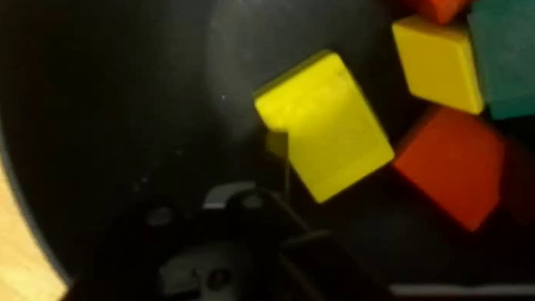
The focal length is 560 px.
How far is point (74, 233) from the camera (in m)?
0.12
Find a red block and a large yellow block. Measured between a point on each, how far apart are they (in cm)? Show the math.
Red block: pixel (455, 164), depth ≈ 17.1 cm
Large yellow block: pixel (332, 123), depth ≈ 16.4 cm
Offset in the image plane ≈ 4.0 cm
Depth offset = 17.1 − 16.4 = 0.7 cm
Total distance = √(offset in the image plane² + depth offset²) = √(4.0² + 0.7²) = 4.1 cm
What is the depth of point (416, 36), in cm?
16.3
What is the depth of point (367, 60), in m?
0.18
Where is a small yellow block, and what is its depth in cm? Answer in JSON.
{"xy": [436, 61], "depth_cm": 16.2}
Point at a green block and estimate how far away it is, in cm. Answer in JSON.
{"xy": [532, 53], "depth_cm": 15.2}
